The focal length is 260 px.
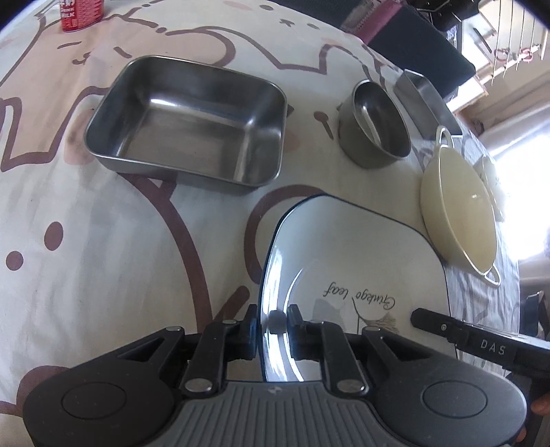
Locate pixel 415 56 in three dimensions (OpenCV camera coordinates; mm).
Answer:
(523, -720, 635)

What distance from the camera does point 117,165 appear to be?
14.4 cm

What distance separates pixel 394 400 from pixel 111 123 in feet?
0.725

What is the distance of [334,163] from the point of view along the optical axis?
0.244m

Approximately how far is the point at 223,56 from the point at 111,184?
0.194 meters

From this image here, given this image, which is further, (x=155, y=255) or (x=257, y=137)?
(x=257, y=137)

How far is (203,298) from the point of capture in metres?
0.173

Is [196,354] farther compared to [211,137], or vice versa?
[211,137]

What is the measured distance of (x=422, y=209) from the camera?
277mm

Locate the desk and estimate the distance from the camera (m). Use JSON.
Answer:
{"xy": [102, 258], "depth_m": 0.150}

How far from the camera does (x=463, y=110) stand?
1.948 metres

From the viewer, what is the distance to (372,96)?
0.840 ft

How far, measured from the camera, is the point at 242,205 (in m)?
0.198

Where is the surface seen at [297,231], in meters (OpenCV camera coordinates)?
(0.015, -0.013, 0.167)

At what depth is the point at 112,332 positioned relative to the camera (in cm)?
14.3

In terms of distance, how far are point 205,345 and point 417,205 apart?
11.98 inches

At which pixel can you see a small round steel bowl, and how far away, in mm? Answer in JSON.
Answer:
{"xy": [376, 127], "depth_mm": 273}

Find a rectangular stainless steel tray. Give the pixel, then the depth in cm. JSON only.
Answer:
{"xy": [187, 124], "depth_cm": 19.4}

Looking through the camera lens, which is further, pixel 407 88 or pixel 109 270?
pixel 407 88

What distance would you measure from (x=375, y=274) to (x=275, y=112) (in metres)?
0.155

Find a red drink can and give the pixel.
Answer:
(80, 13)
